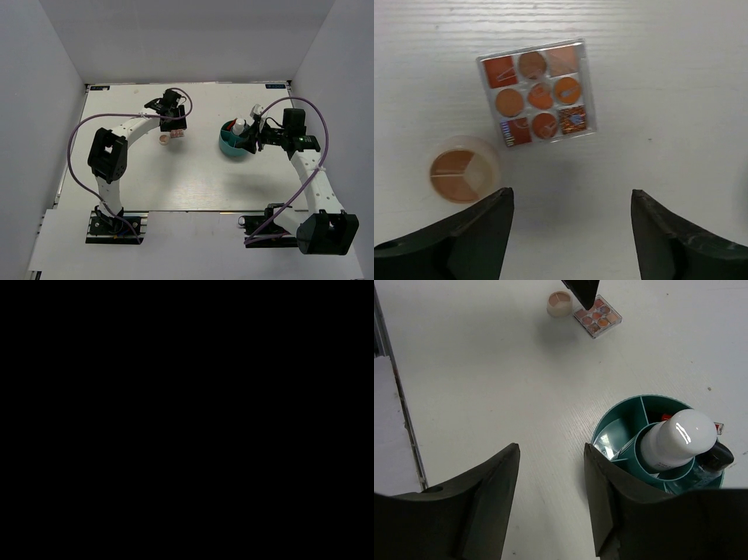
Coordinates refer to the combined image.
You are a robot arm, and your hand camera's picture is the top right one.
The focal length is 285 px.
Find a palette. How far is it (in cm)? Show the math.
Pixel: (535, 95)
Edge pixels: (489, 103), (590, 85)
Size in the image = √((590 − 489)² + (103 − 85)²) = 103 px
True size ≈ 7.1 cm
Distance = focal length × true size / size in the image = 285 × 7.1 / 103 = 19.6 cm
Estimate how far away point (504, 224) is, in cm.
13.4
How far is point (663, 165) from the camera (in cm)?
24.5
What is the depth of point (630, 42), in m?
0.20
